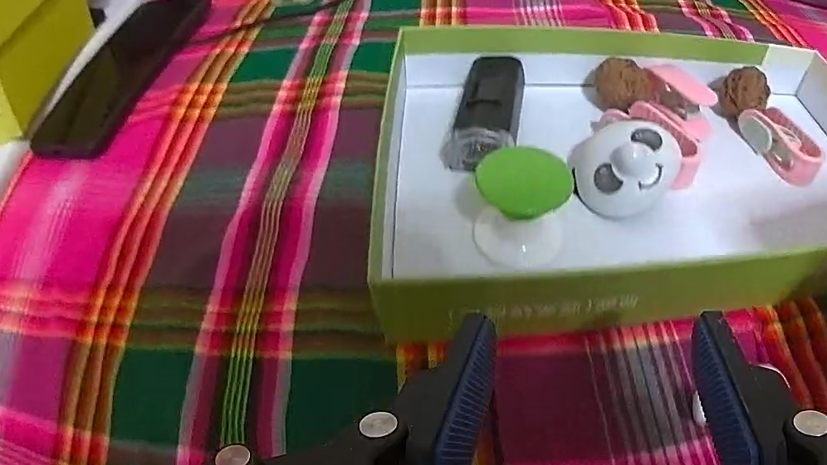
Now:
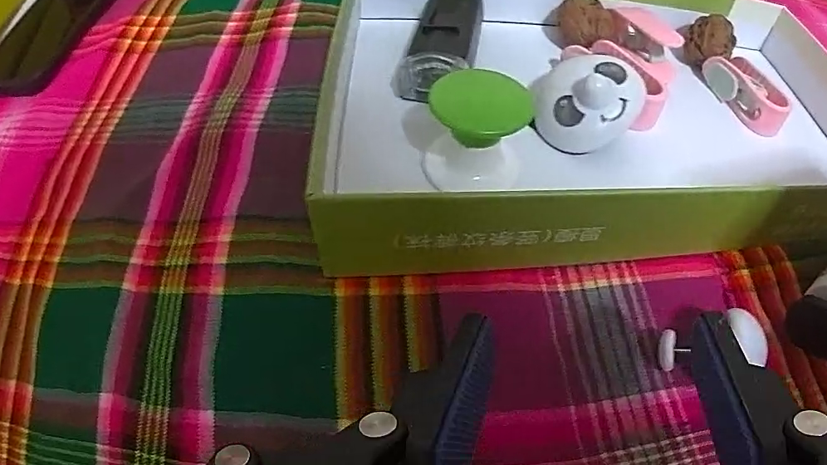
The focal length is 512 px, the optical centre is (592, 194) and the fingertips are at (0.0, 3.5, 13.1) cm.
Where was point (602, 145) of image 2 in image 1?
[641, 210]
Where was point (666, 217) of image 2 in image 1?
[702, 277]
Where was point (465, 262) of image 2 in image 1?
[514, 329]
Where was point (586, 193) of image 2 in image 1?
[624, 263]
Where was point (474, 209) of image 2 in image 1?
[521, 283]
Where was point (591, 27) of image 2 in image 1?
[628, 90]
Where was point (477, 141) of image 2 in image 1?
[522, 216]
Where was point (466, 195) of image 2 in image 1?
[513, 271]
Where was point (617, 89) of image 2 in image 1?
[652, 156]
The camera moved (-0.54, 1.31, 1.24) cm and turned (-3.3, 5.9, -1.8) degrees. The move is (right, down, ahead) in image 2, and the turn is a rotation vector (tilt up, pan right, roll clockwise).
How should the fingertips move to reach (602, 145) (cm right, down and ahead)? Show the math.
Same point in image 1: (641, 210)
Lens distortion: small
Without the rotation = (641, 210) rotated by (3.3, -5.9, 1.8) degrees = (588, 181)
Disparity in y = 181 - 145 = 36 px
Pixels from centre = 181 - 194 = -13 px
Depth = (focal length × move down - pixels from centre × move ahead) / disparity = (512 × 1.31 - (-13) × 1.24) / 36 = (670.72 - (-16.12)) / 36 = 686.84 / 36 = 19.1 cm
Right of the camera = (x - centre x) × depth / focal length = (602 - 592) × 19.1 / 512 = 0.4 cm
Down from the camera = (y - centre y) × depth / focal length = (145 - 194) × 19.1 / 512 = -1.8 cm
From the fingertips = (right, down, depth) - fingertips = (0.4, -1.8, 19.1) - (0.0, 3.5, 13.1) = (0.4, -5.3, 6.0) cm
Between the fingers? no
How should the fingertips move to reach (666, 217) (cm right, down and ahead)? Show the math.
Same point in image 1: (702, 277)
Lens distortion: too large to triangulate
Estimated depth ≈ 15.2 cm
Right of the camera = (x - centre x) × depth / focal length = (666 - 592) × 15.2 / 512 = 2.2 cm
Down from the camera = (y - centre y) × depth / focal length = (217 - 194) × 15.2 / 512 = 0.7 cm
From the fingertips = (right, down, depth) - fingertips = (2.2, 0.7, 15.2) - (0.0, 3.5, 13.1) = (2.2, -2.8, 2.1) cm
Between the fingers? no
